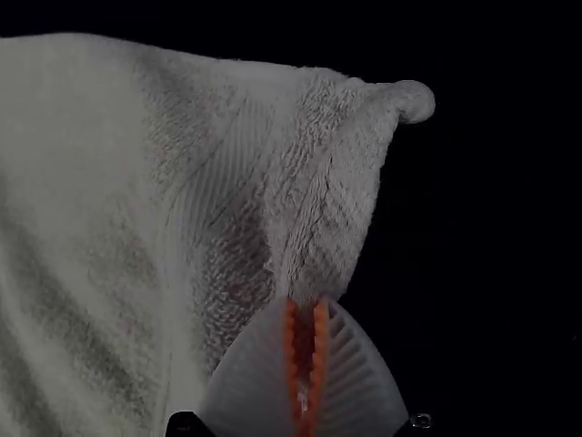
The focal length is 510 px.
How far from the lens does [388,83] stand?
13.7 cm

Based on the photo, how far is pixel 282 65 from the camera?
0.479ft

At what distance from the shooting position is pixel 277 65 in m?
0.146
